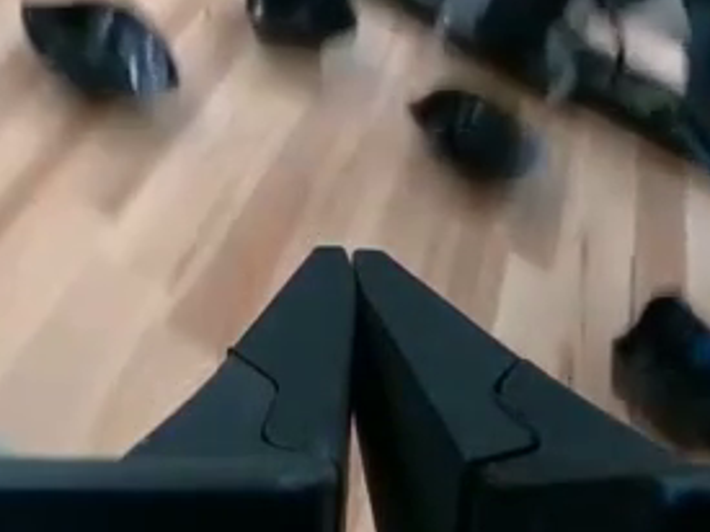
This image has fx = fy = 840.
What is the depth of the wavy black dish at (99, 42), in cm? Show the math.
True size ≈ 8.3 cm
Edges: (34, 50), (169, 50)
Size in the image = 169 - 34 = 135 px
Distance from the camera = focal length · true size / size in the image = 840 · 8.3 / 135 = 51.6 cm
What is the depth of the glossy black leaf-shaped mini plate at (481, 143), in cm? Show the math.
True size ≈ 8.4 cm
Edges: (432, 91), (518, 177)
Size in the image = √((518 - 432)² + (177 - 91)²) = 122 px
Distance from the camera = focal length · true size / size in the image = 840 · 8.4 / 122 = 57.8 cm
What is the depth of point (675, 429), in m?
0.477
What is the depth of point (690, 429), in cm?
47.0
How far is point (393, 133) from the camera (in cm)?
59.6
